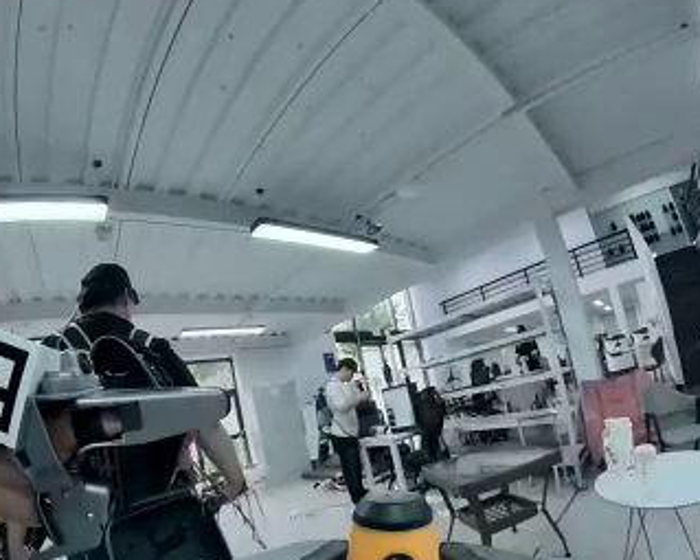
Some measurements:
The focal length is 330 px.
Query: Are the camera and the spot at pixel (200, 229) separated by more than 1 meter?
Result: Yes.
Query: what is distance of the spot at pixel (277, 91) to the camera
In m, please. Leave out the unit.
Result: 2.00
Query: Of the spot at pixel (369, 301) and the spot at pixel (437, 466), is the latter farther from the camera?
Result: No.
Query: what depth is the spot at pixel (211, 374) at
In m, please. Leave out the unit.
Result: 5.90
